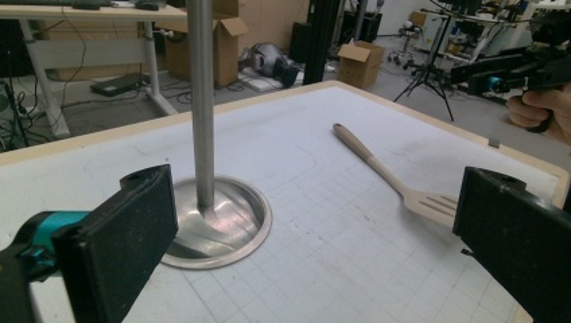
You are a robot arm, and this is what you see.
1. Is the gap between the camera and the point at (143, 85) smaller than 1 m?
No.
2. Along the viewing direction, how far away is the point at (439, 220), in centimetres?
Roughly 32.7 cm.
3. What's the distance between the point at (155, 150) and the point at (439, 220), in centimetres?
Roughly 39.1 cm.
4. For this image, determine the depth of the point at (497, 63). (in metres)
Roughly 0.367 m.
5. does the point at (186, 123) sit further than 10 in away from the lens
Yes.
